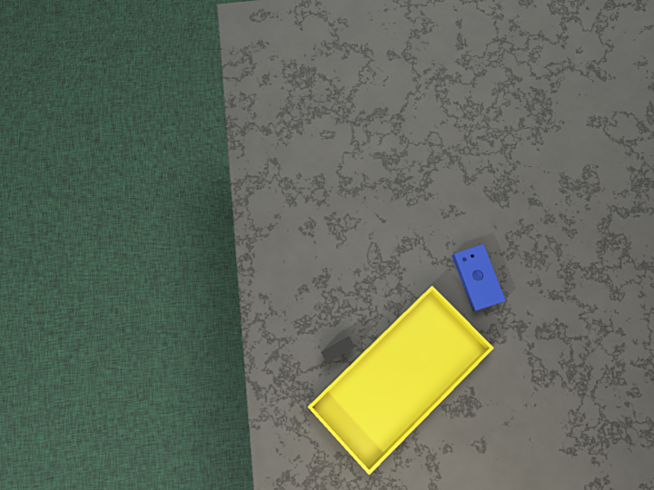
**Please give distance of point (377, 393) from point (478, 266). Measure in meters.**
Roughly 0.289 m.

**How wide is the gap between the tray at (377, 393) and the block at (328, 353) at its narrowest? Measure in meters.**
Roughly 0.017 m.

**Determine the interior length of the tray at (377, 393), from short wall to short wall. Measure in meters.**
Roughly 0.292 m.

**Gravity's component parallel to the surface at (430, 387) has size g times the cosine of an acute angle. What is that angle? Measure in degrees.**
Roughly 90°.

